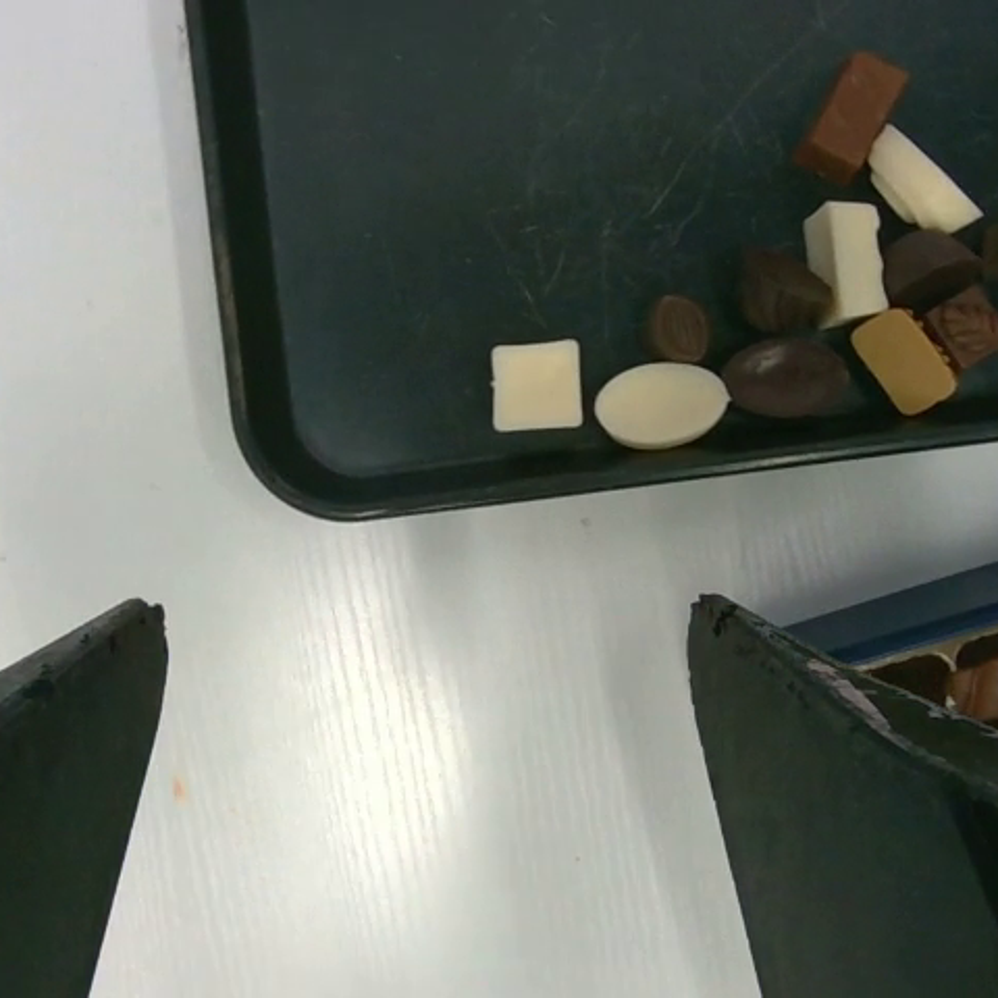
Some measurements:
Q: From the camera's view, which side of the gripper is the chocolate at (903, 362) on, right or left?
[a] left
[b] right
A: b
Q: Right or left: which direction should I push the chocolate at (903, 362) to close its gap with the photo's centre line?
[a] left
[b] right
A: a
